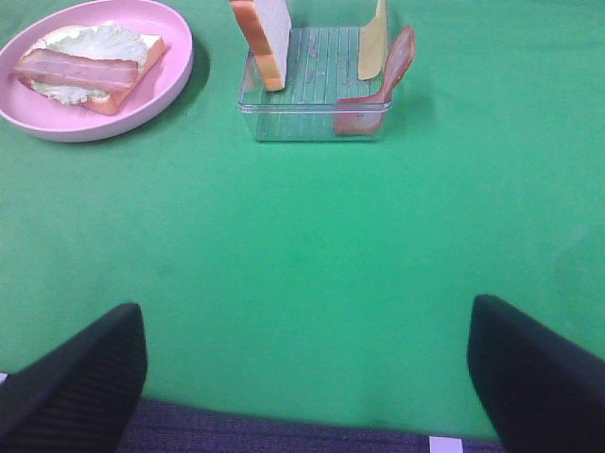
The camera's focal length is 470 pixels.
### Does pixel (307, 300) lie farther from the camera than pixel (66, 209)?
no

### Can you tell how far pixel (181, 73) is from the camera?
45.8 cm

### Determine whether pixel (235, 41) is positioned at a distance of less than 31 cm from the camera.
no

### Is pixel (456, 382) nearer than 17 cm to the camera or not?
no

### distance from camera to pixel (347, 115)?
39.6 cm

